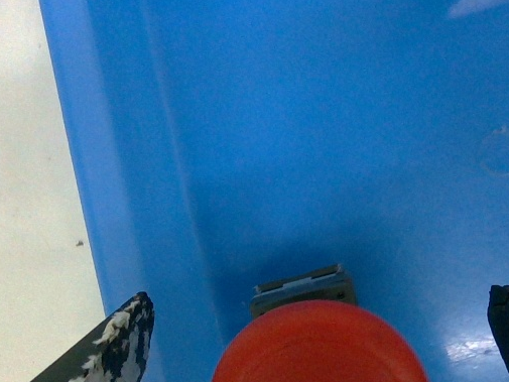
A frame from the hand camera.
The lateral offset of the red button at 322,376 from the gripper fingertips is 3 mm to the left.
